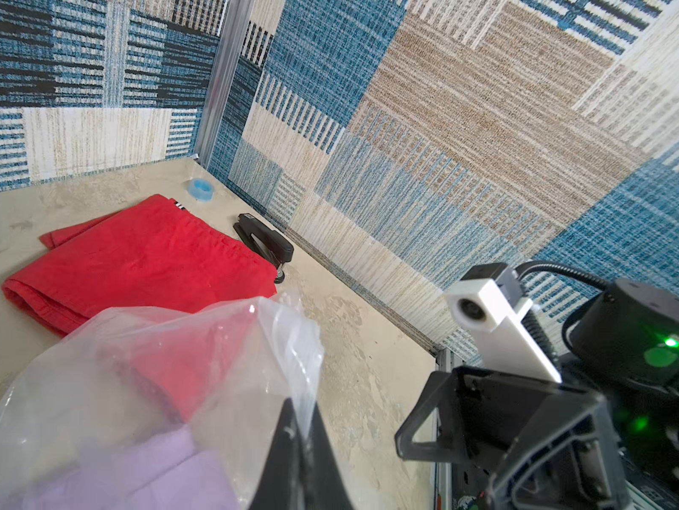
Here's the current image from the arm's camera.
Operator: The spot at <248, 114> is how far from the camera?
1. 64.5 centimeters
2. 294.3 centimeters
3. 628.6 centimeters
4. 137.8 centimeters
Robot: 1.
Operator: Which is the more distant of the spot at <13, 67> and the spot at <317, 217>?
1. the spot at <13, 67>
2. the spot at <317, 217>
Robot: 2.
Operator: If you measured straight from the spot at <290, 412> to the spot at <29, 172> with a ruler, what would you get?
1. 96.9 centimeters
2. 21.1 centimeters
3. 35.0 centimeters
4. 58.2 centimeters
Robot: 4.
